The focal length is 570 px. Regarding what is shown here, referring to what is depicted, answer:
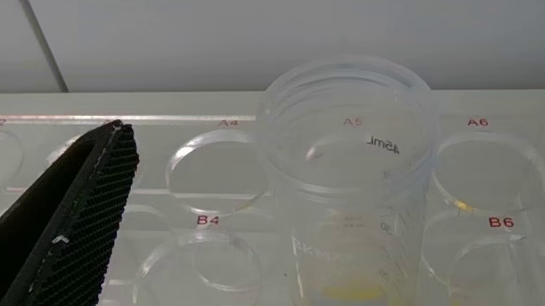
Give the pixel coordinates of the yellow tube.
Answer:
[351,247]

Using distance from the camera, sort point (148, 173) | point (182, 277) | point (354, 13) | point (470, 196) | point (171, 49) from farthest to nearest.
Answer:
1. point (171, 49)
2. point (354, 13)
3. point (148, 173)
4. point (470, 196)
5. point (182, 277)

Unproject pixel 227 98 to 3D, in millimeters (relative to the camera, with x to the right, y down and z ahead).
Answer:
(-22, -28, 294)

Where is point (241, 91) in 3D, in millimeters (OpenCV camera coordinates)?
(-16, -33, 312)

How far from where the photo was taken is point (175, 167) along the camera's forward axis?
0.251 metres

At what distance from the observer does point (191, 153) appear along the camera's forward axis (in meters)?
0.255

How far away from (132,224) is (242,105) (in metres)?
0.088

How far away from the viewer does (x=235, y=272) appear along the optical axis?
207 mm

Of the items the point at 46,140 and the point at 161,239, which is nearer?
the point at 161,239

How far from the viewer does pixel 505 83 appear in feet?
0.972

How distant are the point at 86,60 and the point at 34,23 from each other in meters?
0.030

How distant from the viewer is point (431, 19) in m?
0.274

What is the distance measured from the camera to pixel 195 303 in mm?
200

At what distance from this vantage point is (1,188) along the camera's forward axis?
261 mm

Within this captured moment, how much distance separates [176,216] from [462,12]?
0.164 m

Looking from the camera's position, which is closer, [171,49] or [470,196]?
[470,196]

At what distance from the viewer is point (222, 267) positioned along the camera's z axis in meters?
0.209

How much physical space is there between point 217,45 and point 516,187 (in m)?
0.159
